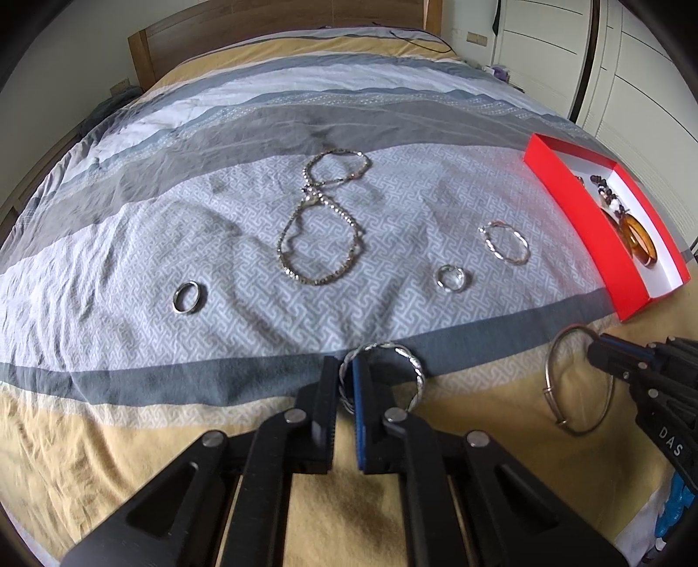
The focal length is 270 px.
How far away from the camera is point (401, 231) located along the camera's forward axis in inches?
6.51

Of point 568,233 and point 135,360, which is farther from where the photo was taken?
point 568,233

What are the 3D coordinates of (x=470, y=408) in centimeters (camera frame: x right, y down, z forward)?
(5.9, 5.4, 10.7)

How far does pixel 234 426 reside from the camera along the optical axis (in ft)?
0.33

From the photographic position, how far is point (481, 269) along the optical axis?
0.15 m

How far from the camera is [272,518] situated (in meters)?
0.04

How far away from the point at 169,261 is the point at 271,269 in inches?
3.09

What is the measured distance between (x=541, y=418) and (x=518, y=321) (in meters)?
0.06

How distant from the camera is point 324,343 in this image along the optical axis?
0.12 m

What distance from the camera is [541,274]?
0.15m

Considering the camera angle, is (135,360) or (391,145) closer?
(135,360)

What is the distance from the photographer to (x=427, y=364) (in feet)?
0.39

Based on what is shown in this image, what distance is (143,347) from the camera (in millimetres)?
122

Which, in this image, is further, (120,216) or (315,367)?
(120,216)

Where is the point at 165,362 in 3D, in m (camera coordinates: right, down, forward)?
(-0.097, 0.037, 0.118)

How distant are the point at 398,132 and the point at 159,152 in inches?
12.81

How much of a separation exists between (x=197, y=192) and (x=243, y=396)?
18.3cm
